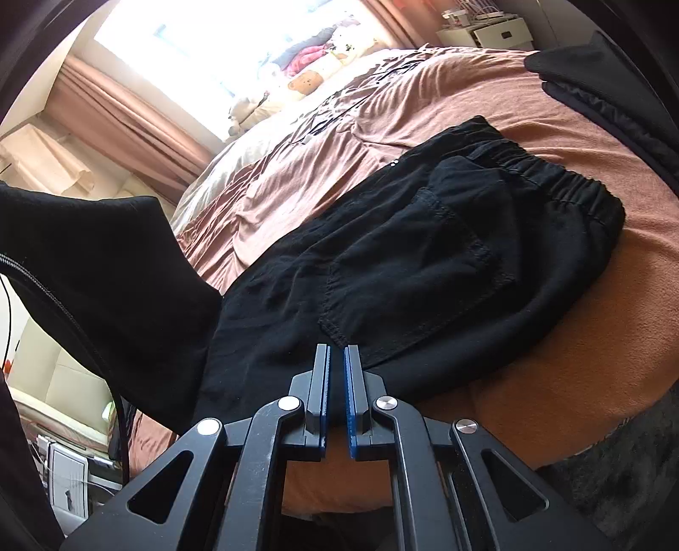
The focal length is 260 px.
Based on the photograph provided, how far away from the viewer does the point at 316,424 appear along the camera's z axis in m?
0.073

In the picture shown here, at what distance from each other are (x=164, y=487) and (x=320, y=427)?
1.98 inches

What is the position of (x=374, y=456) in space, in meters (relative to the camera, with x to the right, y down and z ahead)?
(0.011, 0.050, 0.067)

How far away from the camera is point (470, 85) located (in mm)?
327

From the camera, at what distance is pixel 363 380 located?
91 mm

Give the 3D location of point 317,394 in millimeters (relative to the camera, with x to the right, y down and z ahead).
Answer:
(-6, 36, 84)

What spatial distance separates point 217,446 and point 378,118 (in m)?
0.563

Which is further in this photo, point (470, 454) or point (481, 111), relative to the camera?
point (481, 111)

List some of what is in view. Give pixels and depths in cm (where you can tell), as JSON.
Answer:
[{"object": "black pants", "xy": [425, 262]}, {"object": "rust-coloured bed sheet", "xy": [446, 93], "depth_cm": 35.9}]

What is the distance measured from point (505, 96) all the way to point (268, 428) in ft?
1.501

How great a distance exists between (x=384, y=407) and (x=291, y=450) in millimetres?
31

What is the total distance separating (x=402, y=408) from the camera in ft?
0.246

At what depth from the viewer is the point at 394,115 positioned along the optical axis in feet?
1.399

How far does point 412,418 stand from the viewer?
0.231 feet

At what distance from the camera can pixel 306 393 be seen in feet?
0.282

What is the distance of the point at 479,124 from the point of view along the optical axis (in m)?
0.218

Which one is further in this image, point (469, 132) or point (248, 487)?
point (469, 132)
